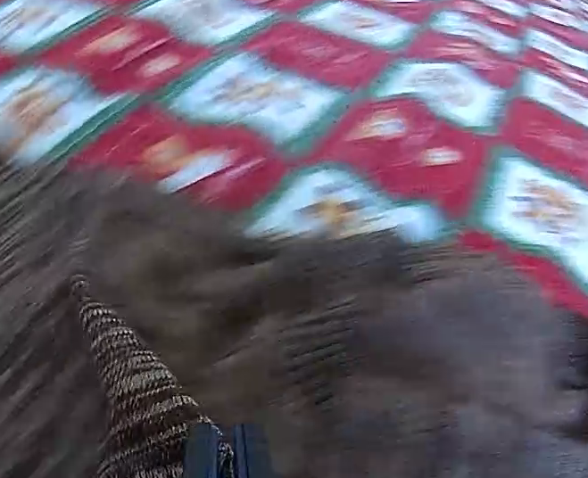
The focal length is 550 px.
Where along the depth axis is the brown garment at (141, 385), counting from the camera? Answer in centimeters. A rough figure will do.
14 centimeters from the camera.
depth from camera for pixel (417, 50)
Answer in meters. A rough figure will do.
I'd estimate 0.42 meters.
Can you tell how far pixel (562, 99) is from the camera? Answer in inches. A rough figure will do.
Maybe 16 inches.
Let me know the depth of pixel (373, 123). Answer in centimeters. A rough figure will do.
It's about 31 centimeters away.
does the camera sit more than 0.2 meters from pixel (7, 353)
No.
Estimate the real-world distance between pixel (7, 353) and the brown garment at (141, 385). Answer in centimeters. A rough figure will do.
Looks like 5 centimeters.
